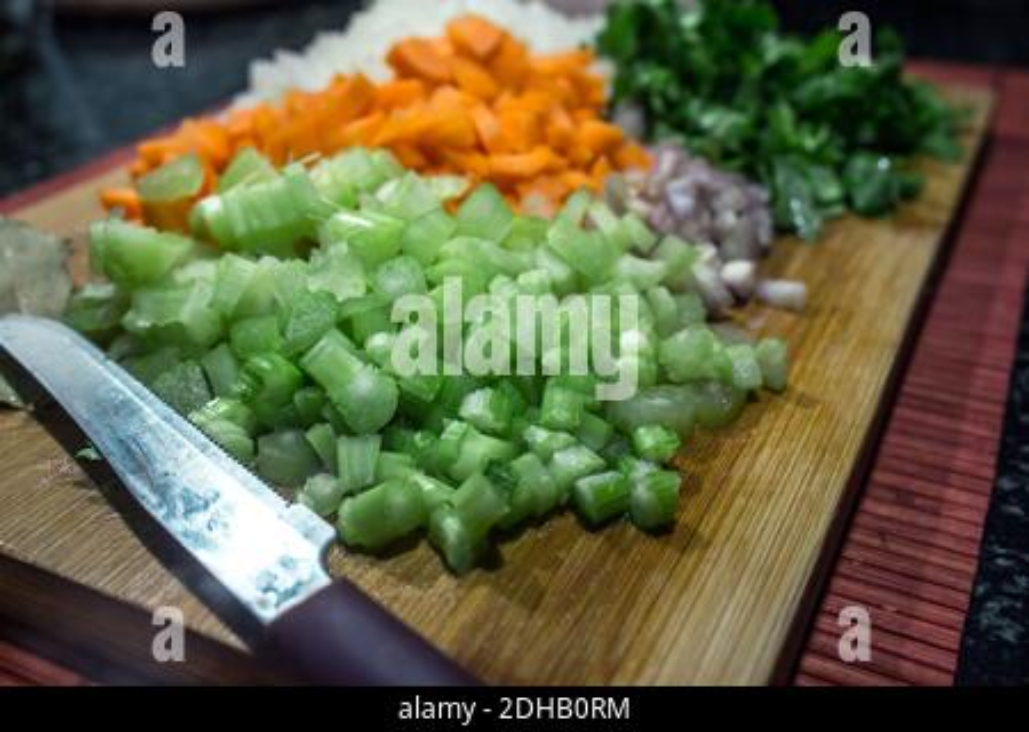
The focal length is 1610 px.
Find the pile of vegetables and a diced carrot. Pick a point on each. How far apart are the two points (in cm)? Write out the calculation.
Pile of vegetables: at (334, 335), depth ≈ 46.4 cm
Diced carrot: at (433, 120), depth ≈ 55.9 cm
Difference in the image plane ≈ 8.0 cm
Depth difference = 55.9 - 46.4 = 9.5 cm
Distance = √(difference in the image plane² + depth difference²) = √(8.0² + 9.5²) = 12.4 cm
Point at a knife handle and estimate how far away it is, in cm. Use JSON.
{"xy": [357, 643], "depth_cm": 38.5}
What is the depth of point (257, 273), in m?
0.487
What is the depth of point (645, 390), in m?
0.478
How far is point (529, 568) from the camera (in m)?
0.435
